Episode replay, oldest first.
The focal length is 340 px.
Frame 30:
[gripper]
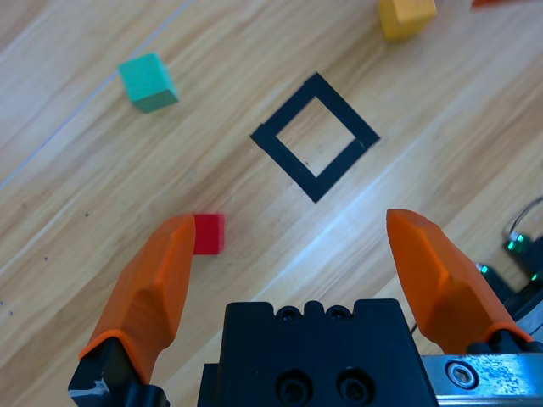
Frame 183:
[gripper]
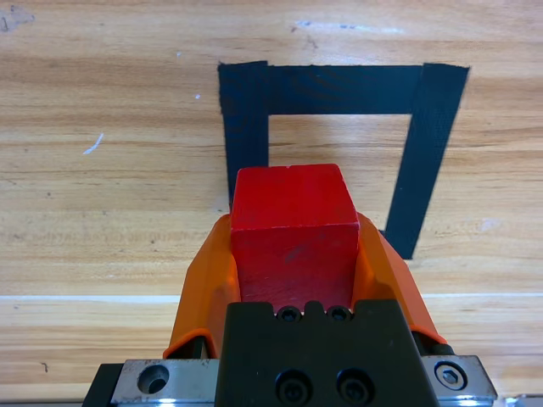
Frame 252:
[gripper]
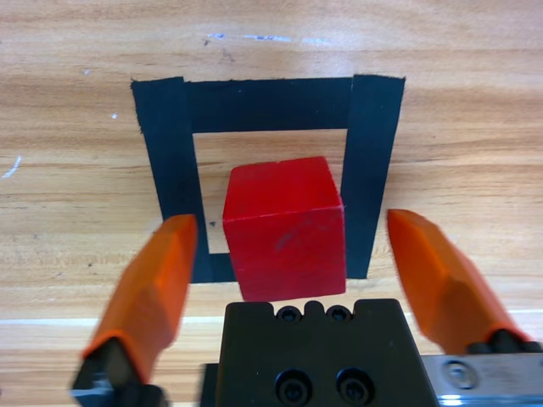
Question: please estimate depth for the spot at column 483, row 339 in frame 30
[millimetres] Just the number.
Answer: 84

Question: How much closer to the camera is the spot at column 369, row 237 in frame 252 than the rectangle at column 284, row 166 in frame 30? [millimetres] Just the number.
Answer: 203

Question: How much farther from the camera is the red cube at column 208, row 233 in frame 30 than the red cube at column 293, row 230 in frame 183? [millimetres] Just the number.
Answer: 216

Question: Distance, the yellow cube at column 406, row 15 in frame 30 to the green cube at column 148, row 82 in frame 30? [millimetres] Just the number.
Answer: 261

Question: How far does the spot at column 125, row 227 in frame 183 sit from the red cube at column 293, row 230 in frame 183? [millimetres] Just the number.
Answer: 106

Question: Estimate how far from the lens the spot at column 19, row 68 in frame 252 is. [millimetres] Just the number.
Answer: 120

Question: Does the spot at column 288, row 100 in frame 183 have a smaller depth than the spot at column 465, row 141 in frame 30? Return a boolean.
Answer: True

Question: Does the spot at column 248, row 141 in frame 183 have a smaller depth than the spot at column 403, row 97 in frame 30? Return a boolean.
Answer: True

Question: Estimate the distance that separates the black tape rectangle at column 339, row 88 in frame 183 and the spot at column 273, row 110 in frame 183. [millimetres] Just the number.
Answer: 29

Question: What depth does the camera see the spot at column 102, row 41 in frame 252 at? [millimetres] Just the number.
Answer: 116

